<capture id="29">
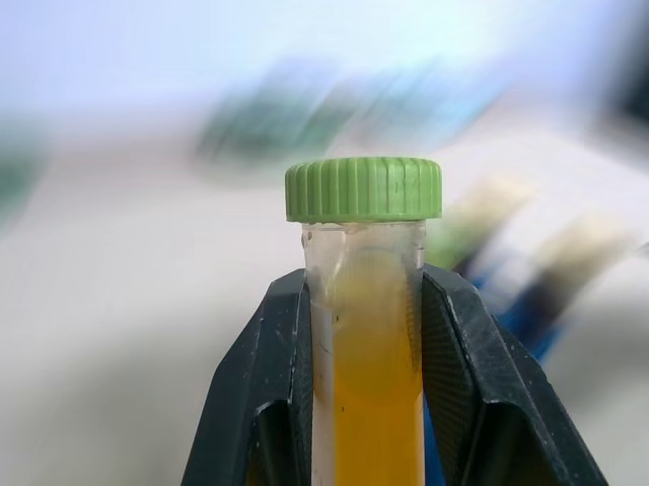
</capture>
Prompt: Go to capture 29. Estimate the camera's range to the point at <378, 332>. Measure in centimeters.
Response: 8.1

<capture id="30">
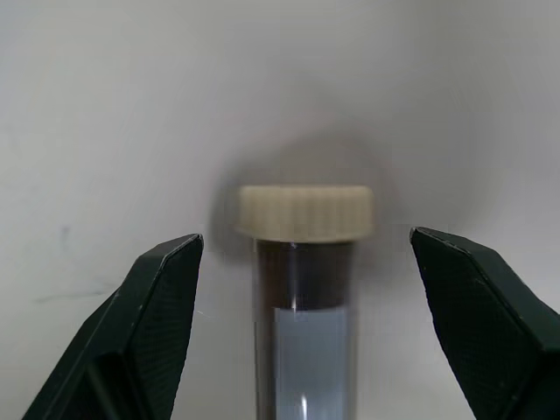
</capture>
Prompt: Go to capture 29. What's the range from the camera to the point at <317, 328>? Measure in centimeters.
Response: 8.7

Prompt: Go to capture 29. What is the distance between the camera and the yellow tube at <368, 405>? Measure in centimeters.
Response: 8.4

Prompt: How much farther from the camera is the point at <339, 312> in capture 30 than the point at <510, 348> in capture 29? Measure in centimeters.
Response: 2.4

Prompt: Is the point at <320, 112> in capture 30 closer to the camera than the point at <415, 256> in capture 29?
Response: No.

